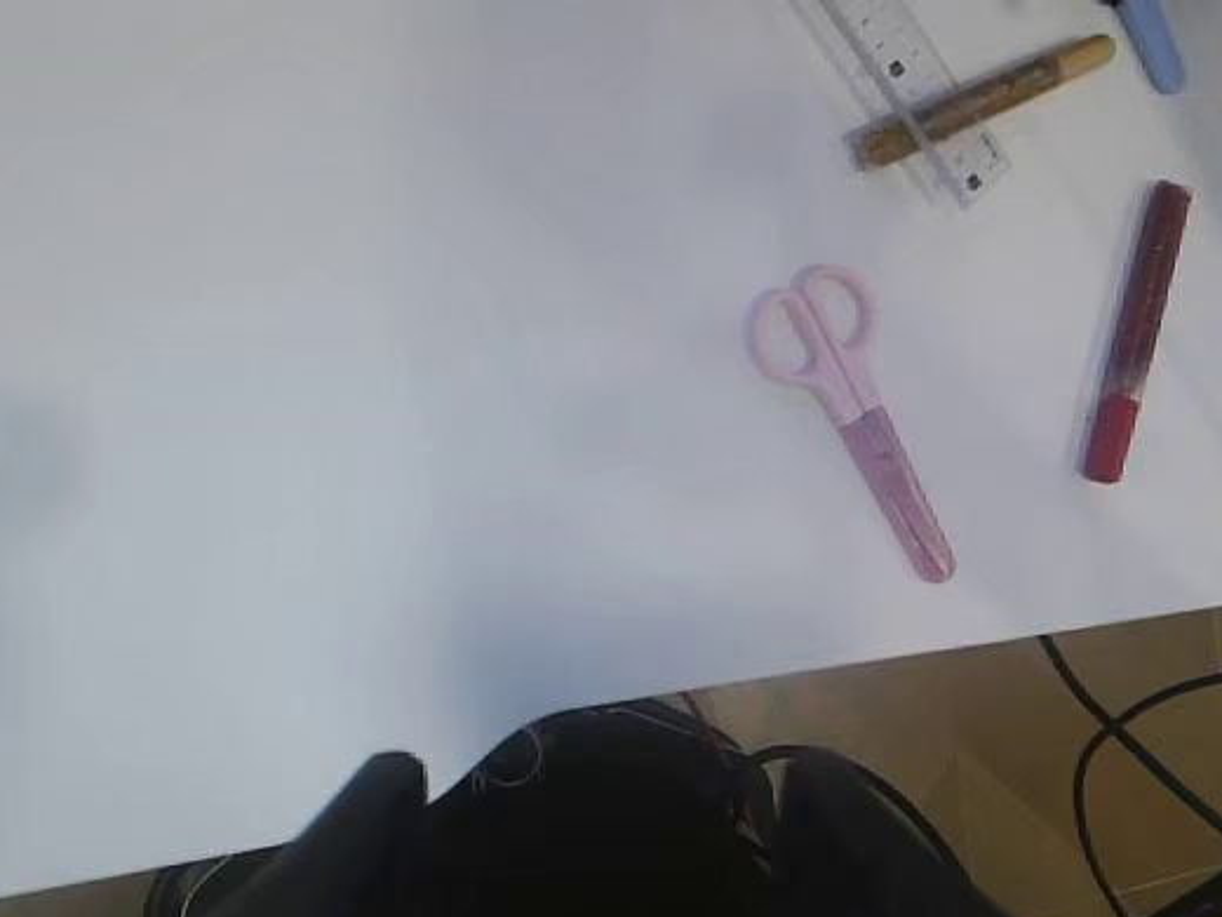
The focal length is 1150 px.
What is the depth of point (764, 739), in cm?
129.7
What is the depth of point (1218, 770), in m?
1.519
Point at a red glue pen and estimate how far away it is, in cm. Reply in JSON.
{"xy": [1136, 328], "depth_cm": 46.3}
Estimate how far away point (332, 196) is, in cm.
35.8
